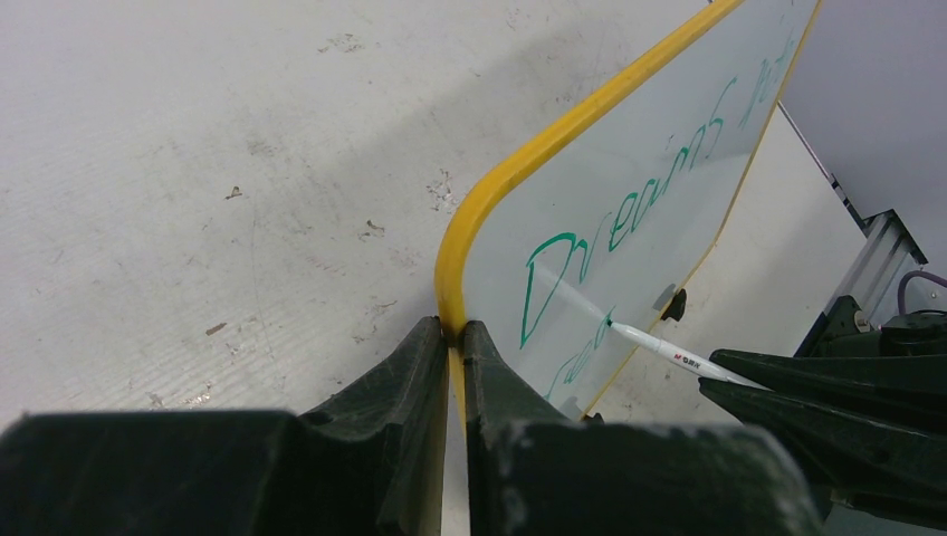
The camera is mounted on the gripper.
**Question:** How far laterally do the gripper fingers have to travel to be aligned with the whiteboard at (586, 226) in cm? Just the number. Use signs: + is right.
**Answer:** +4.9

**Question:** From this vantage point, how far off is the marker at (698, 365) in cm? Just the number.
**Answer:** 27.3

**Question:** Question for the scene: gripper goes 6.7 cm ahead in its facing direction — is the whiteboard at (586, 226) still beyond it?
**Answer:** Nope.

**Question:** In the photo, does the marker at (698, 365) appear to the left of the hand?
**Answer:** Nope.

